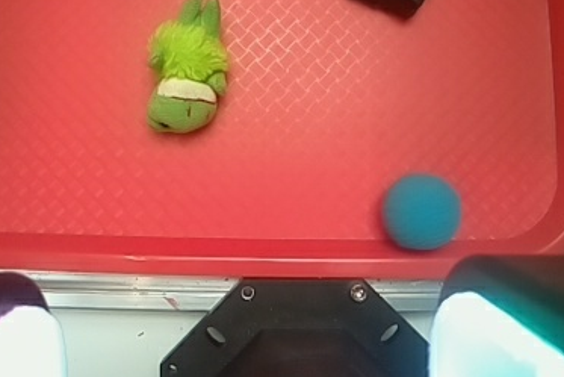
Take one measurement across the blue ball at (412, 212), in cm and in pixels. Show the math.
Actual size ≈ 3.8 cm
Edges: (383, 212), (460, 212)
Apparent size = 460 - 383 = 77 px
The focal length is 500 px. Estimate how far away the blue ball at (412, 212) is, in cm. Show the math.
Depth = focal length × actual size / apparent size = 500 × 3.8 / 77 = 24.7 cm
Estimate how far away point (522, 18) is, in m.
0.29
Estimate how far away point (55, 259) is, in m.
0.27
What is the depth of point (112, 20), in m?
0.29
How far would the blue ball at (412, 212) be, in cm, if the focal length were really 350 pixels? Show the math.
Depth = focal length × actual size / apparent size = 350 × 3.8 / 77 = 17.3 cm
